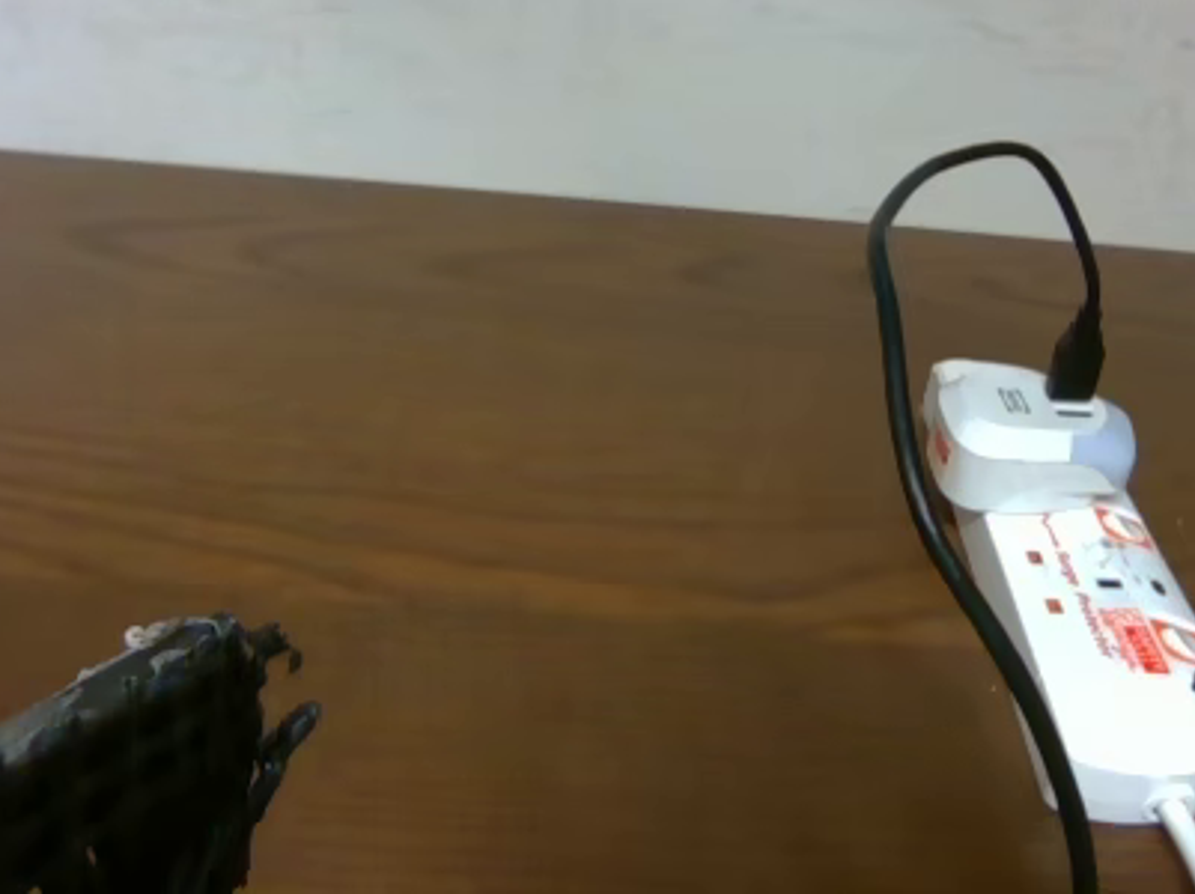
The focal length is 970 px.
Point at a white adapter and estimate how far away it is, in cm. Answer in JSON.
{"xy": [1035, 457], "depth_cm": 34.0}
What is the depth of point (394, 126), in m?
0.598
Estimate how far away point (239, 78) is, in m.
0.582
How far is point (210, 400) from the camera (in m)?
0.408
